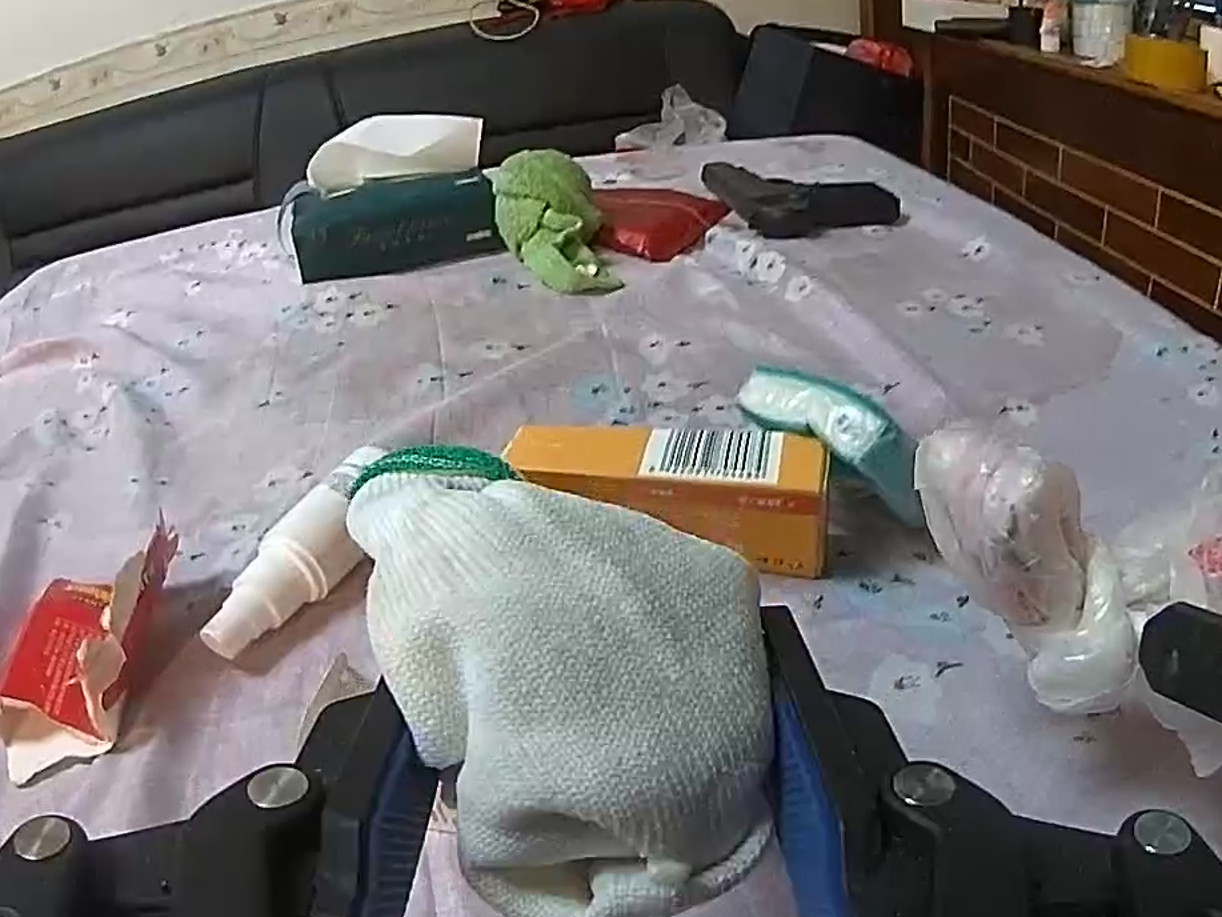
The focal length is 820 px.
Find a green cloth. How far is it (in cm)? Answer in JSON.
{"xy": [543, 193], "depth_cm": 51.9}
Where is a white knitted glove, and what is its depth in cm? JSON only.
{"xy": [573, 651], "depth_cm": 8.6}
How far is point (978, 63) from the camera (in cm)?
111.3
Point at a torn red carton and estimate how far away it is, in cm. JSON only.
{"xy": [55, 705], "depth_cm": 20.6}
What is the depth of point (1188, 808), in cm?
16.1
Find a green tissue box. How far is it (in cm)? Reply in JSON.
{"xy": [388, 224], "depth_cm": 53.3}
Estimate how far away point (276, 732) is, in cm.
21.8
